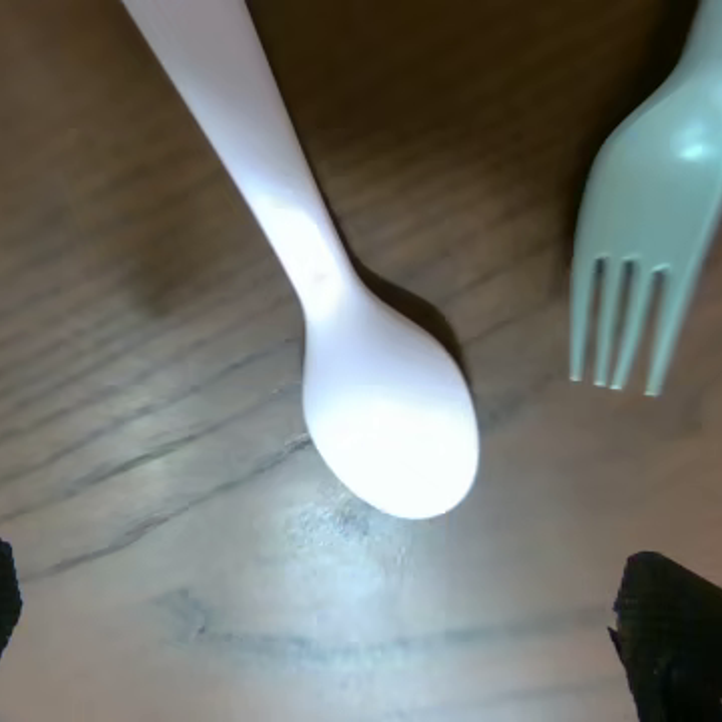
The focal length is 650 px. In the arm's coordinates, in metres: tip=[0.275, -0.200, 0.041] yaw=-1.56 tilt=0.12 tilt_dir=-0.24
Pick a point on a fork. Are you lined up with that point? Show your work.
Fork: pixel (662, 177)
Spot straight below the gripper: (304, 442)
Gap right in the image ≈ 0.066 m
Gap up in the image ≈ 0.057 m
Image right, in the arm's axes = (cos(yaw), sin(yaw)) = (cos(-1.56), sin(-1.56)) = (0.011, -1.000)
Image up, in the arm's axes = (-sin(yaw), cos(yaw)) = (1.000, 0.011)
Move = gap right × image right + gap up × image up = 0.066 × (0.011, -1.000) + 0.057 × (1.000, 0.011) = (0.058, -0.065) m
Goal = tip + move = (0.275, -0.200) + (0.058, -0.065) = (0.333, -0.265) m
Length of the move = √(0.058² + (-0.065)²) = 0.087 m
Lined up (within 0.02 m)? 0.087 ≥ 0.02, so no
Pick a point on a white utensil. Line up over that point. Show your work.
White utensil: pixel (390, 418)
Spot straight below the gripper: (304, 442)
Gap right in the image ≈ 0.018 m
Gap up in the image ≈ 0.008 m
Image right, in the arm's axes = (cos(yaw), sin(yaw)) = (cos(-1.56), sin(-1.56)) = (0.011, -1.000)
Image up, in the arm's axes = (-sin(yaw), cos(yaw)) = (1.000, 0.011)
Move = gap right × image right + gap up × image up = 0.018 × (0.011, -1.000) + 0.008 × (1.000, 0.011) = (0.008, -0.018) m
Goal = tip + move = (0.275, -0.200) + (0.008, -0.018) = (0.283, -0.218) m
Length of the move = √(0.008² + (-0.018)²) = 0.01970 m
Lined up before moving (within 0.02 m)? 0.01970 < 0.02, so yes
